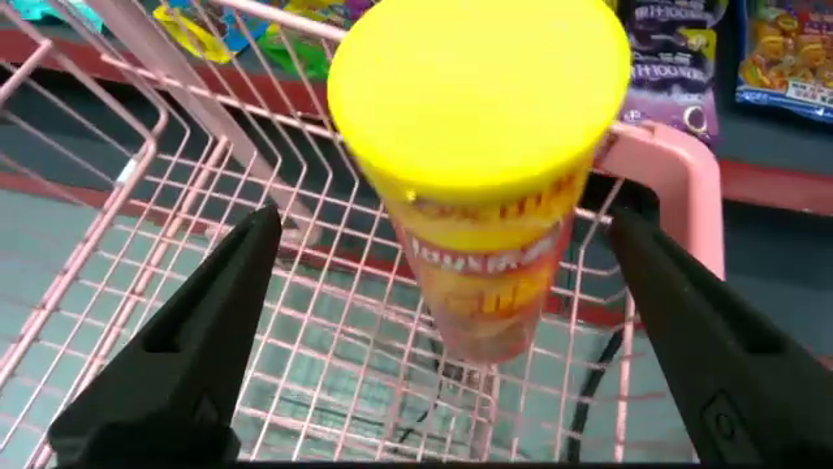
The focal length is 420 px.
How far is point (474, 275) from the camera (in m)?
0.137
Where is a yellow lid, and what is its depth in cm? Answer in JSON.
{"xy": [478, 84], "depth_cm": 10.3}
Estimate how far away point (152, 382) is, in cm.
7.3
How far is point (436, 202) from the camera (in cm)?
10.5
